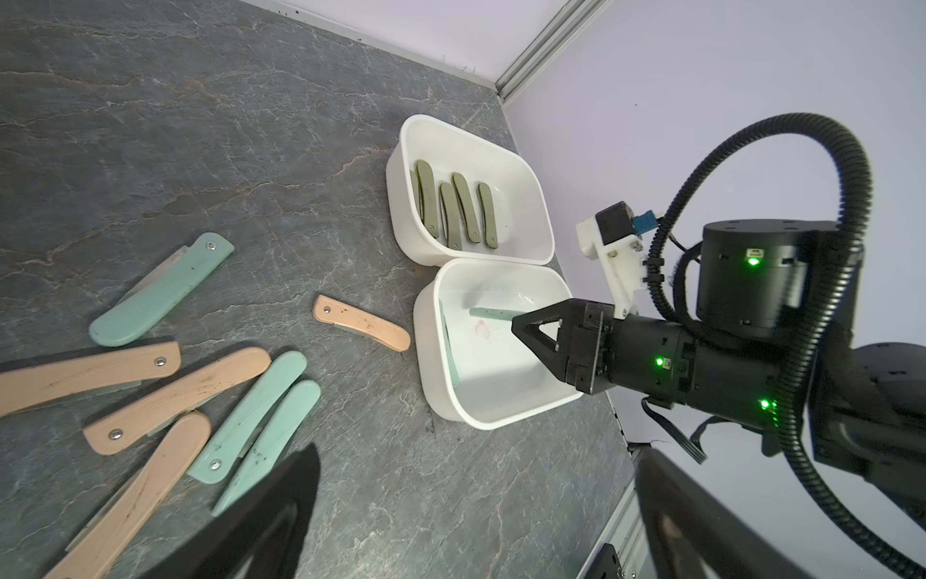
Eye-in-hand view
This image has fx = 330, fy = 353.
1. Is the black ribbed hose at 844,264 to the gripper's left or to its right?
right
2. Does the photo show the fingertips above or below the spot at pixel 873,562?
above
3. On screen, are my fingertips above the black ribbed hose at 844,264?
no
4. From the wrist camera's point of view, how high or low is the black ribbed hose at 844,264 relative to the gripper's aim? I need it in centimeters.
up by 3.1
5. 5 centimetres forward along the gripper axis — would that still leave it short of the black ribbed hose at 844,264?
yes
